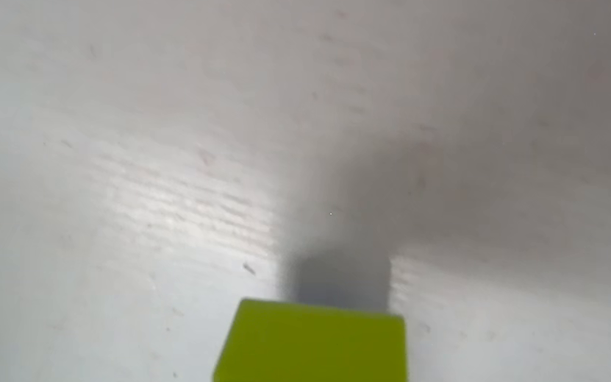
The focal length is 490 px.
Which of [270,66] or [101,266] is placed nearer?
[270,66]

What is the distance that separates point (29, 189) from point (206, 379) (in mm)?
69

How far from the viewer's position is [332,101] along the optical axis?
11.0cm

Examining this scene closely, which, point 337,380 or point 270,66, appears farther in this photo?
point 270,66

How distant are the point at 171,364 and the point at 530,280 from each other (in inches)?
3.91

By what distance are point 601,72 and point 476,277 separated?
52 millimetres

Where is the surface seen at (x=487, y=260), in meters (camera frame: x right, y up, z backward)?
(0.045, -0.016, -0.123)

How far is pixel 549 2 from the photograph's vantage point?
3.89 inches

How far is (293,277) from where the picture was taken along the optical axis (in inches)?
5.10

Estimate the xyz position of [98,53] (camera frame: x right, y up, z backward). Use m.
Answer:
(-0.046, 0.029, -0.108)

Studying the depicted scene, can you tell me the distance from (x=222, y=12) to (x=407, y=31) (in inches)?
1.55

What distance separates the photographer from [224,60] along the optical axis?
0.107 meters

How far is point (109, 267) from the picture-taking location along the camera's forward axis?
131 mm

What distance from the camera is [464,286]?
0.127 m

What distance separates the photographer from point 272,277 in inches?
5.12

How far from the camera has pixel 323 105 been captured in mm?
110

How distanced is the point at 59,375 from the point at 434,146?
0.406 feet

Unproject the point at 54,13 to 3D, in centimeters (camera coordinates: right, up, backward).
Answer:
(-5.5, 3.6, -10.6)

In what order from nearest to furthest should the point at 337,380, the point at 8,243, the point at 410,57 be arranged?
the point at 337,380 → the point at 410,57 → the point at 8,243

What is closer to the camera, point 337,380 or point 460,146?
point 337,380

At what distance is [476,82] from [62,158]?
9.8 cm

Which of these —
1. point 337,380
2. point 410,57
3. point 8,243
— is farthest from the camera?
point 8,243

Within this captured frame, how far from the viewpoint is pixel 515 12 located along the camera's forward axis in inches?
3.94
